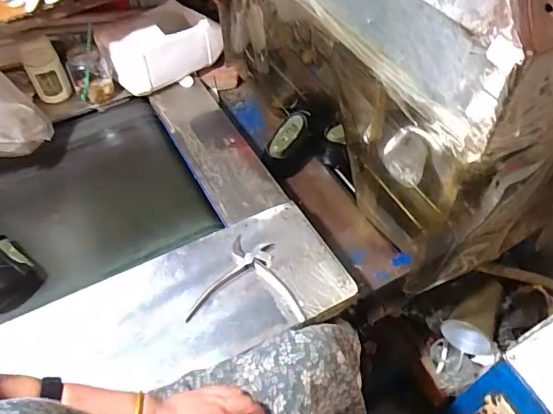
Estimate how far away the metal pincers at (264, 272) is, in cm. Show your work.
Endpoints: (184, 320), (305, 320)
Real size ≈ 20.1 cm
Size in the image = 305 − 184 = 121 px
Focal length ≈ 470 px
Distance from the camera = focal length × real size / size in the image = 470 × 20.1 / 121 = 78.1 cm
